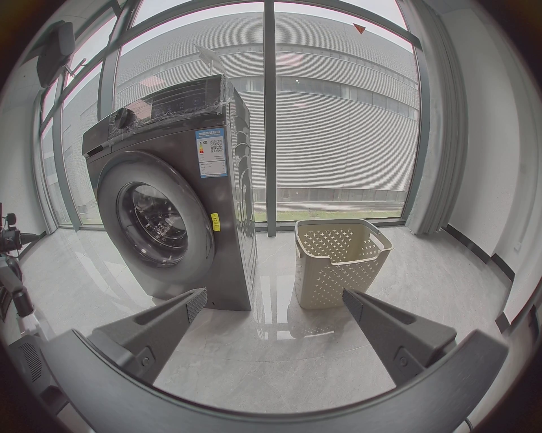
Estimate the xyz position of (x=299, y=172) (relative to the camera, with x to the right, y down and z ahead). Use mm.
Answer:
(206, -325, 1053)

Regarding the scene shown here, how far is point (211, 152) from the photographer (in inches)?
11.76

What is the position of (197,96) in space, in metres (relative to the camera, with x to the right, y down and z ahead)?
(-0.160, -0.256, 0.237)

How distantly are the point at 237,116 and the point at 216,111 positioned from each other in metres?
0.100

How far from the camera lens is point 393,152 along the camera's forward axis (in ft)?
3.255

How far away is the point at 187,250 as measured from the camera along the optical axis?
42.9 centimetres

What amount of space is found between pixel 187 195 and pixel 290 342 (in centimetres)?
64.5

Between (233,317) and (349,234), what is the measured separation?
68.9 cm

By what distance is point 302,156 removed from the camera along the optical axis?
3.268 feet

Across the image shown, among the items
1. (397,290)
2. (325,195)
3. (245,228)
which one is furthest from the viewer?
(325,195)

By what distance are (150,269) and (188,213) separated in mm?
380

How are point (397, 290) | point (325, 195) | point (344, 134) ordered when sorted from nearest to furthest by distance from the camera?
point (397, 290) < point (344, 134) < point (325, 195)

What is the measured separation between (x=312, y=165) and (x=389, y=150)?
0.739m

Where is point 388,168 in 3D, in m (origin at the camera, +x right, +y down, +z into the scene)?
(1.049, -0.423, 1.065)

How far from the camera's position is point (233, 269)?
1.503ft

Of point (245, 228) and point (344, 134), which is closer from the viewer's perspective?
point (245, 228)

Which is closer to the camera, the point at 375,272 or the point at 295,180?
the point at 375,272

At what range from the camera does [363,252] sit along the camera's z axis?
0.658 meters

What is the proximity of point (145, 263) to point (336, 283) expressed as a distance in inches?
30.50

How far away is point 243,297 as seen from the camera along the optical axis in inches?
21.02

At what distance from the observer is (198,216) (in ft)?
1.226

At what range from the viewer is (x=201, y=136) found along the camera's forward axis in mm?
281

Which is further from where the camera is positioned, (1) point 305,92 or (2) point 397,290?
(1) point 305,92
